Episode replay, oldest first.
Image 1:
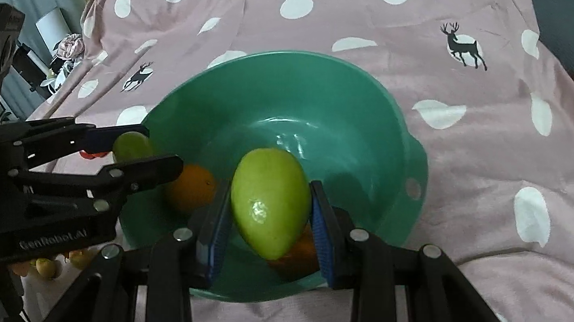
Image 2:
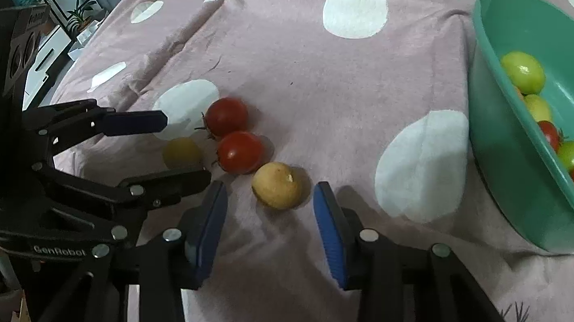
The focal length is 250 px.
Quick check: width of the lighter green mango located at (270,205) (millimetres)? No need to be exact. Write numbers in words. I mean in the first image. thirty-five millimetres
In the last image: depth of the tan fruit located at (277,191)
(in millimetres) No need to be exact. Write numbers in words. one hundred twenty-eight millimetres
